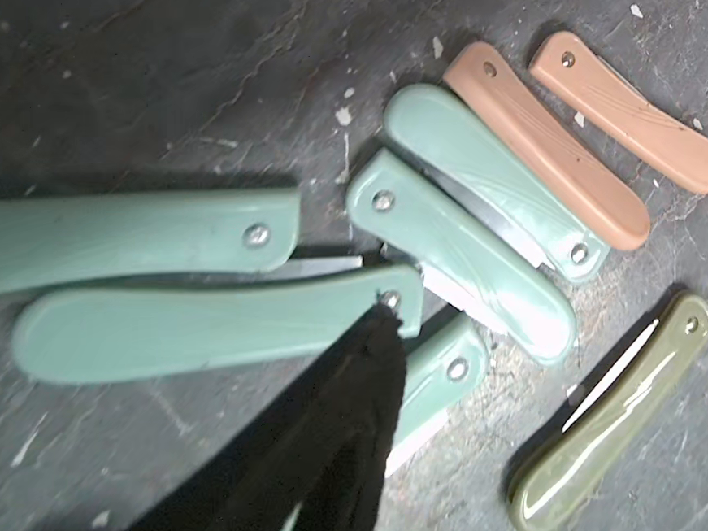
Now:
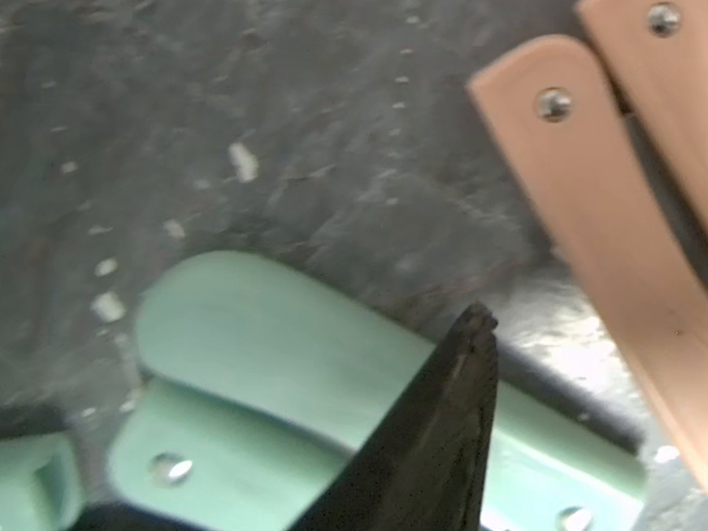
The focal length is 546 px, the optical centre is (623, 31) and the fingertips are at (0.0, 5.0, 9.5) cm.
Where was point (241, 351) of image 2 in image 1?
[434, 136]
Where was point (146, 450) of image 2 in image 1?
[374, 188]
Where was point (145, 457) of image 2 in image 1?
[372, 192]
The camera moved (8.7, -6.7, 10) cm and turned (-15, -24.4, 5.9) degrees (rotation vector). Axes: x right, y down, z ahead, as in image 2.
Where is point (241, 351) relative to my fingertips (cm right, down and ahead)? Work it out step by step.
Match in image 1: (434, 136)
Lens distortion: small
With the camera's turn undone = (434, 136) rotated by (15, 24.4, -5.9) degrees = (679, -6)
Parallax in x = 679 - 241 = 438 px
Pixels from centre = 679 - 623 = 56 px
Depth = (focal length · move right - pixels from centre · move ahead) / parallax = (546 · 8.7 - 56 · 10) / 438 = (4750.2 - 560) / 438 = 4190.2 / 438 = 9.6 cm
Right of the camera ≈ -6.7 cm
Down from the camera ≈ 5.3 cm
From the fingertips = (right, down, depth) - fingertips = (-6.7, 5.3, 9.6) - (0.0, 5.0, 9.5) = (-6.7, 0.3, 0.1) cm
Between the fingers? no
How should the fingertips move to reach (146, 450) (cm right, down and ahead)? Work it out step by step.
Match in image 1: (374, 188)
Lens distortion: small
With the camera's turn undone = (374, 188) rotated by (15, 24.4, -5.9) degrees = (635, 43)
Parallax in x = 635 - 146 = 489 px
Pixels from centre = 635 - 623 = 12 px
Depth = (focal length · move right - pixels from centre · move ahead) / parallax = (546 · 8.7 - 12 · 10) / 489 = (4750.2 - 120) / 489 = 4630.2 / 489 = 9.5 cm
Right of the camera ≈ -8.3 cm
Down from the camera ≈ 6.8 cm
From the fingertips = (right, down, depth) - fingertips = (-8.3, 6.8, 9.5) - (0.0, 5.0, 9.5) = (-8.3, 1.8, 0.0) cm
Between the fingers? no
